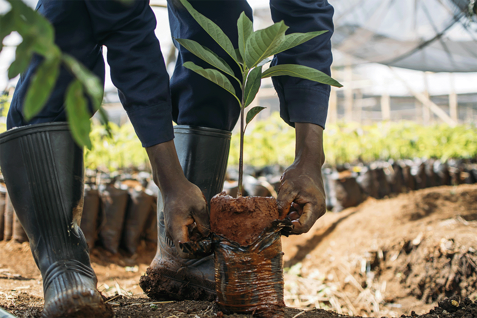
Query: In the real world, how wide is the plant stem?
Result: 0.7 cm
Query: In the real world, how long is the plant stem?
Result: 23.9 cm
Query: Tell me how long the muddy rubber boot @ (210, 182) is, end to end.
Result: 38.7 cm
Query: i need the depth for the plant stem
Result: 79.8 cm
